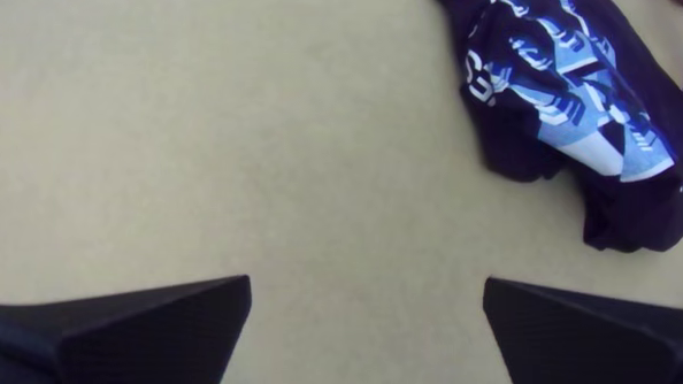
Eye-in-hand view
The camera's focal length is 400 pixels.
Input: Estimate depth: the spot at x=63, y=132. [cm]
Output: 28.4
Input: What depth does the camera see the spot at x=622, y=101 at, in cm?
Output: 22.3
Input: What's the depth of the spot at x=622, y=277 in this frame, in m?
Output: 0.306
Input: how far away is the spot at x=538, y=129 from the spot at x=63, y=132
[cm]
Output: 37.8
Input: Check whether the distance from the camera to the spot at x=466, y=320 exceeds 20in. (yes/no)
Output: no
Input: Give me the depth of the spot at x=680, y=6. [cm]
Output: 44.4
